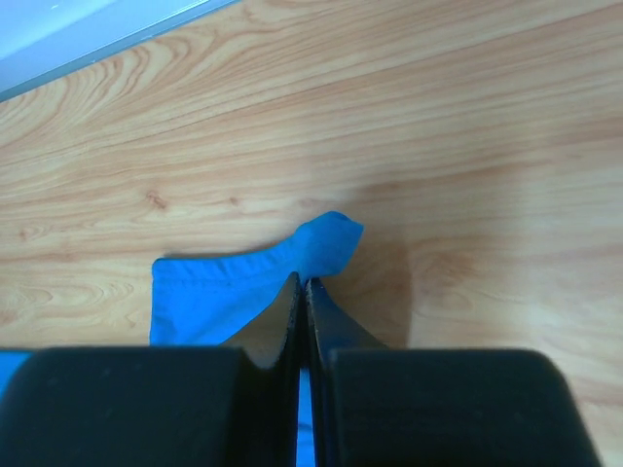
Query: Hey, which is nearer the camera, point <604, 419> or point <251, 315>?
Result: Point <604, 419>
Query: Hey, which is nearer the camera, the blue t-shirt located at <214, 292> or point <581, 142>?
Result: Point <581, 142>
Query: Hey, which is nearer the camera, point <558, 213> or point <209, 49>?
Result: Point <558, 213>
Query: Hey, which is nearer the camera, point <133, 268> or point <423, 26>?
Result: Point <423, 26>
